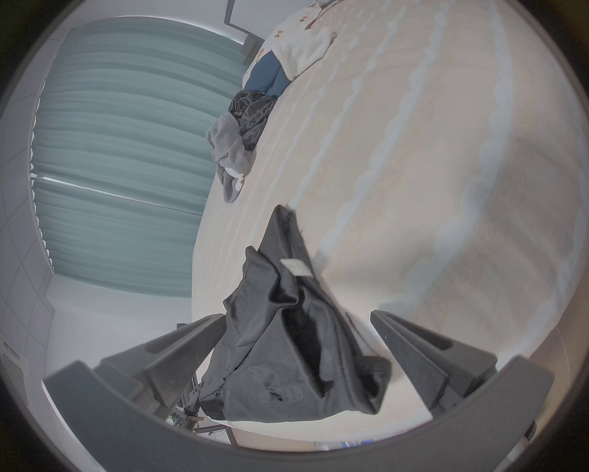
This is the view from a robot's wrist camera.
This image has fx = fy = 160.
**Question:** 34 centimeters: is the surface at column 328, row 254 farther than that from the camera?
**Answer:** nope

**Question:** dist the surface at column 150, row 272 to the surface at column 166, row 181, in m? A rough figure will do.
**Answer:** 1.35 meters

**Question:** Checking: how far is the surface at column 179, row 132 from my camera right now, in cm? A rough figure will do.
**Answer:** 105 centimeters

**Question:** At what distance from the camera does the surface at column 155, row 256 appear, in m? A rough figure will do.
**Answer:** 1.62 meters

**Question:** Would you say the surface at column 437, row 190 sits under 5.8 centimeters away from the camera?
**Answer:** nope

